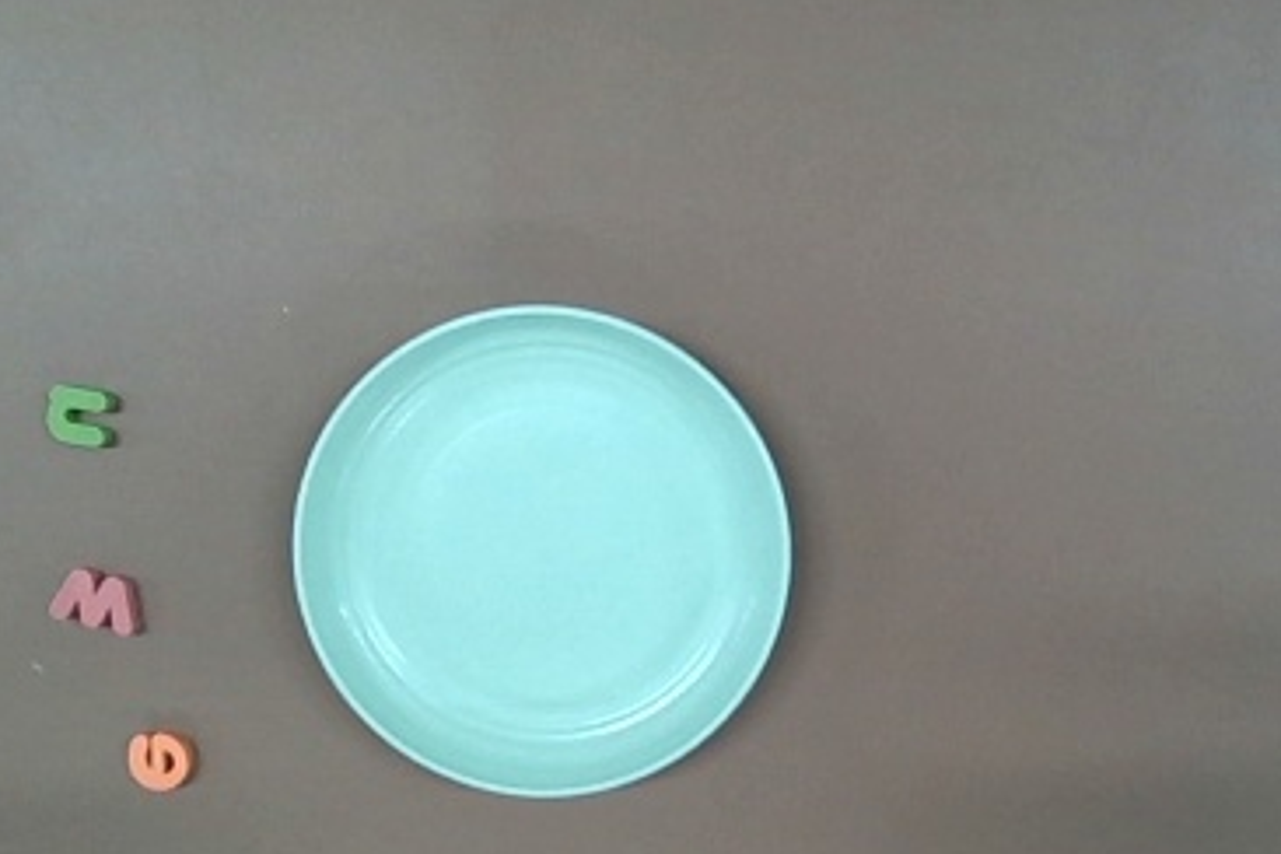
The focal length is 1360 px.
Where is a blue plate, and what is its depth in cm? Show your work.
Location: (540, 505)
Opposite edges: (295, 551), (789, 551)
Span in the image = 789 − 295 = 494 px
Physical span ≈ 19.7 cm
Depth = focal length × physical span / span in the image = 1360 × 19.7 / 494 = 54.2 cm
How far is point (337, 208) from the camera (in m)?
0.546
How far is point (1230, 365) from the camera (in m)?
0.547
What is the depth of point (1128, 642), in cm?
56.5
